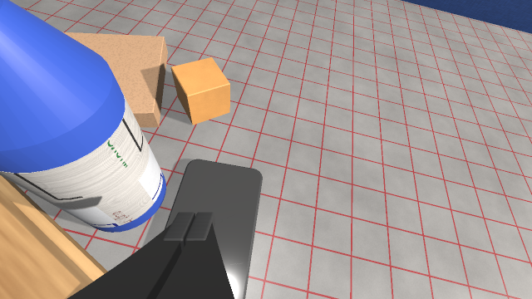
How far does the TCP still need to travel forward to reach the level of the surface at x=349, y=143, in m? Number only.
Answer: 0.164
How far does the TCP still need to travel forward to reach the level of the block at pixel x=202, y=90, in m? Number only.
Answer: 0.139
How far does the TCP still need to travel forward to reach the level of the phone at pixel x=229, y=208, in m? Number only.
Answer: 0.082
